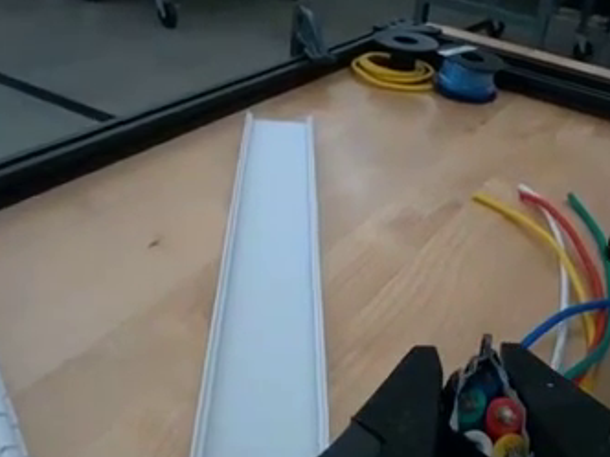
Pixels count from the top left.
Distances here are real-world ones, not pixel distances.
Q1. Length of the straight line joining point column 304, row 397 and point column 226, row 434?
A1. 3.5cm

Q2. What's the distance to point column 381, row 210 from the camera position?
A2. 38.7cm

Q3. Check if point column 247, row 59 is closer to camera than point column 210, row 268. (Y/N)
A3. N

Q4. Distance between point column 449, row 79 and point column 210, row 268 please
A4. 34.2cm

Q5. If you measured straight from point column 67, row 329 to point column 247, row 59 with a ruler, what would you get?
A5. 274.6cm

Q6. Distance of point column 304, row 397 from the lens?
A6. 25.1cm

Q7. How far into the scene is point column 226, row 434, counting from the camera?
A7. 23.5cm

